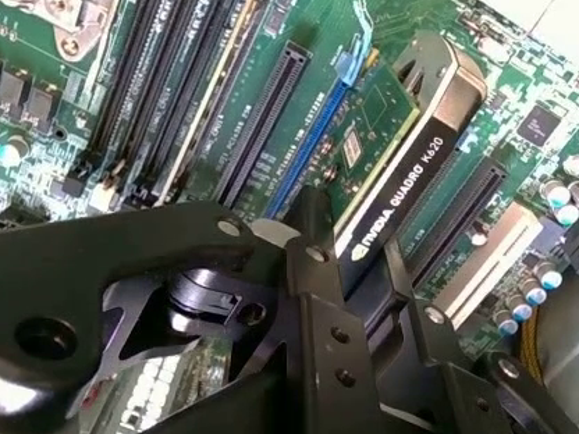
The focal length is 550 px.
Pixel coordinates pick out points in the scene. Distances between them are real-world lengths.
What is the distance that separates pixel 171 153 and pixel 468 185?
10.9cm

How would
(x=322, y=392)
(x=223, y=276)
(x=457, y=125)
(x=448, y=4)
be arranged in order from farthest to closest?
(x=448, y=4) → (x=457, y=125) → (x=223, y=276) → (x=322, y=392)

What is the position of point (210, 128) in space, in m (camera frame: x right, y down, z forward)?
(-0.028, -0.031, 0.201)

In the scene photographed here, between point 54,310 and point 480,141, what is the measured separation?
0.165 meters

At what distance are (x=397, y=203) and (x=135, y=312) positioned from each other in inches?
2.60

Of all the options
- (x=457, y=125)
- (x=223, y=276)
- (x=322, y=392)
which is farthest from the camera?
(x=457, y=125)

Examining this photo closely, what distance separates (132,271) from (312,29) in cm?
12.4

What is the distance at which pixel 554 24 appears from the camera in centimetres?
17.4

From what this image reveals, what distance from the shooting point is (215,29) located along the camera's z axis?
18.6 cm

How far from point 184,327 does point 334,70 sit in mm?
114

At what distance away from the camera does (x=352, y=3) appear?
0.590 ft

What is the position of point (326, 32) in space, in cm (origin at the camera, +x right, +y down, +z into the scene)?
(1.2, -6.0, 18.4)

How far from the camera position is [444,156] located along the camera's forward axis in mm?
128

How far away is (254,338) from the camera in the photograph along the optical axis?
0.375ft

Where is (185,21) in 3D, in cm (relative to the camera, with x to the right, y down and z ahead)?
(-3.3, -6.3, 18.5)

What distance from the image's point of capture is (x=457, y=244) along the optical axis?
0.704ft

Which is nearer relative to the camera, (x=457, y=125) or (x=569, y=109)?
(x=457, y=125)

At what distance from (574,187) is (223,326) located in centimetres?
15.1

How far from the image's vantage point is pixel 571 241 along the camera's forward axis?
20.4 cm

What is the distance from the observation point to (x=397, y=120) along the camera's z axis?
13.1 centimetres

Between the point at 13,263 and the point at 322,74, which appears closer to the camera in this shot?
the point at 13,263

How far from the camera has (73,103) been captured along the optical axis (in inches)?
7.90

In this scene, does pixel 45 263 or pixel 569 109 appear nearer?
pixel 45 263
